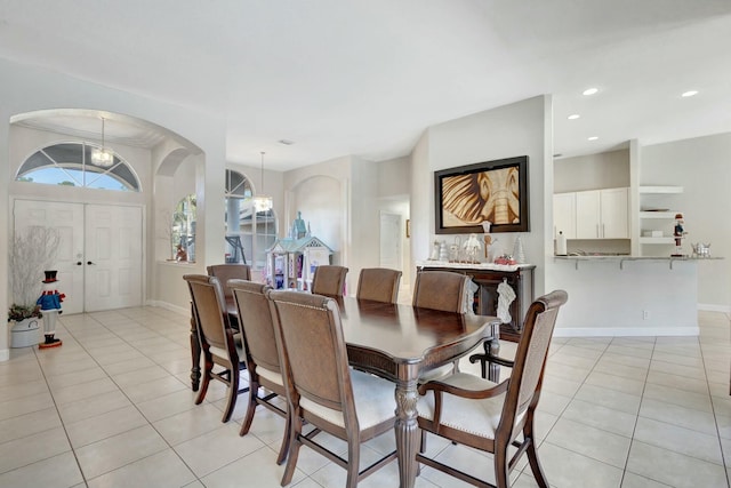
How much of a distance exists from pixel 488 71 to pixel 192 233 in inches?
230

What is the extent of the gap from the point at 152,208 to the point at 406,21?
226 inches

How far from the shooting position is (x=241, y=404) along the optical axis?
2.61m

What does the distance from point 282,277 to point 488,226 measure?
14.6 feet

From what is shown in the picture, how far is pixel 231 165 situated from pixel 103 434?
245 inches

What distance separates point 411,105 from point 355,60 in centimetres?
131

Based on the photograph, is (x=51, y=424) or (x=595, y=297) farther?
(x=595, y=297)

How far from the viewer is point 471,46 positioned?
3121 millimetres

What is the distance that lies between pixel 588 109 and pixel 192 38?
4644 mm

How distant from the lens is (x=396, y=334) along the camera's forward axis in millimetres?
1818

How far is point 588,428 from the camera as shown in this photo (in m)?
2.23

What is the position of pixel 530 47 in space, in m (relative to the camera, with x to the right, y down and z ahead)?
(1.48, -1.76, 3.15)

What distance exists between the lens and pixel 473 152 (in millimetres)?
4766

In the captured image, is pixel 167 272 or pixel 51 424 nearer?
pixel 51 424

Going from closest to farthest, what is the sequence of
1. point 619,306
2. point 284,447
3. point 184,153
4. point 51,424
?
point 284,447 → point 51,424 → point 619,306 → point 184,153

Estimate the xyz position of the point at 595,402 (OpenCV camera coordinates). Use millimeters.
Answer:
(1698, 1171, 2590)

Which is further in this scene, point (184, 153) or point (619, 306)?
point (184, 153)

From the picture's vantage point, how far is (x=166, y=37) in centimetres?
296

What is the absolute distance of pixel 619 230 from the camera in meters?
6.20

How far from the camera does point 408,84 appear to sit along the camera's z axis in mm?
3857

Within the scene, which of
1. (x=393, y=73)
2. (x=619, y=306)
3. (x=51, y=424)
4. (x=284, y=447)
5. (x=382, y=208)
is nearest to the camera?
(x=284, y=447)

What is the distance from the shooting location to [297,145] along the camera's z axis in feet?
20.6

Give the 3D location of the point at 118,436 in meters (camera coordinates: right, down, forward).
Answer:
(-1.52, 1.18, 2.16)
